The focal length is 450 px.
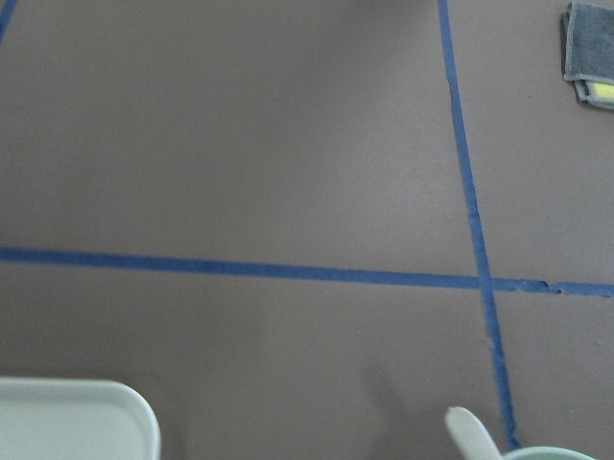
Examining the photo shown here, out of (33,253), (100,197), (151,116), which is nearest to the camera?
(33,253)

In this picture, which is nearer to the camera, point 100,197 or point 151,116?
point 100,197

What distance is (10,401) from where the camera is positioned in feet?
0.874

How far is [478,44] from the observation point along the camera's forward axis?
0.435 metres

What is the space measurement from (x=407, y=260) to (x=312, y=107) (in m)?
0.153

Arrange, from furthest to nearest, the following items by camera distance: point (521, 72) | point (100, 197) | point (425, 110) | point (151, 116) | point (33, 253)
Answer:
point (521, 72) → point (425, 110) → point (151, 116) → point (100, 197) → point (33, 253)

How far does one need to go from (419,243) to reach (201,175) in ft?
0.574

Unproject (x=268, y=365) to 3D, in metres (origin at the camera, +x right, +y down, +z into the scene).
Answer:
(-0.026, 0.088, 0.294)

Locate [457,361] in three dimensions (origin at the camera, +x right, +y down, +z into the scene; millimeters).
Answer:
(104, 90, 309)

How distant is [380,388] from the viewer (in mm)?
296

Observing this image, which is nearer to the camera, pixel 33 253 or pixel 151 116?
pixel 33 253

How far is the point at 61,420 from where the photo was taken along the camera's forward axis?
265mm

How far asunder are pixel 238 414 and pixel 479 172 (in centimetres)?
26.7

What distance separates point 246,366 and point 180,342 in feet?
0.150

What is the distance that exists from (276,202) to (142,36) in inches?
7.76

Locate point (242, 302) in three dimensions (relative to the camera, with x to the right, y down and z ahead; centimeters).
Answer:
(-4.5, 4.8, 30.8)

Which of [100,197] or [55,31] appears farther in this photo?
[55,31]

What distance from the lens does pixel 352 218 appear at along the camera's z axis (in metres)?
0.344

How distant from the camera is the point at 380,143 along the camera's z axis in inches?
14.75

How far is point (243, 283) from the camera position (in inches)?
12.36

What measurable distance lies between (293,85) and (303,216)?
125 mm

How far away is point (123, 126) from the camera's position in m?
0.353

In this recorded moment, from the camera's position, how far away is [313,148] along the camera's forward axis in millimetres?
365
